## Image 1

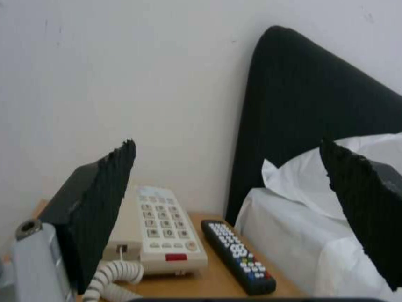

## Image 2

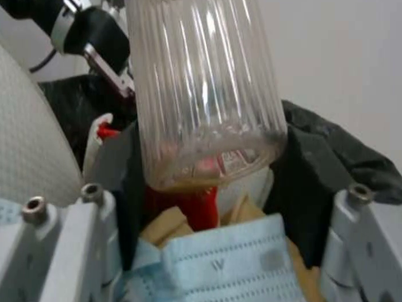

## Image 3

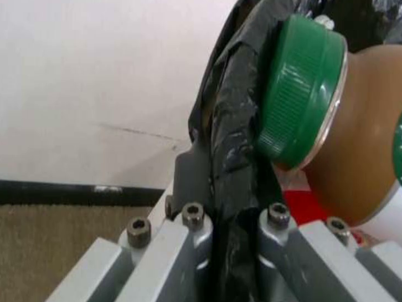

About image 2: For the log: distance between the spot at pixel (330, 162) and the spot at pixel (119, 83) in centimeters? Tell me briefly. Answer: 19.5 centimeters
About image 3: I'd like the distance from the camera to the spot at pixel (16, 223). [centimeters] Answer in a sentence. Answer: I'd estimate 43.8 centimeters.
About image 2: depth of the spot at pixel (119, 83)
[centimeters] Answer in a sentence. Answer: It's roughly 24.6 centimeters from the lens.
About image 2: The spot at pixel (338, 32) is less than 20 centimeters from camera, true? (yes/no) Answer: no
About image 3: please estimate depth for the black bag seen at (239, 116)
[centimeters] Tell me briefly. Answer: Looks like 11.4 centimeters.
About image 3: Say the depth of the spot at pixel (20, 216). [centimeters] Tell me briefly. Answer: Depth: 44.5 centimeters.
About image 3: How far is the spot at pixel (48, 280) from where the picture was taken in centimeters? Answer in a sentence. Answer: The depth is 43.9 centimeters.
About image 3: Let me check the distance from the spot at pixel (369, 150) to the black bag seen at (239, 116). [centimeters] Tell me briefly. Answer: approx 6.1 centimeters
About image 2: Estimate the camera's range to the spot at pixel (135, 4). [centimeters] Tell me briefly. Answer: 10.8 centimeters, roughly.
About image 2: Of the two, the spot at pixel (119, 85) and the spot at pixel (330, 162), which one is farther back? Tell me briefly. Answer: the spot at pixel (119, 85)
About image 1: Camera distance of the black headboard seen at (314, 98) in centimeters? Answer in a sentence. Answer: The camera is 63.9 centimeters from the black headboard seen at (314, 98).
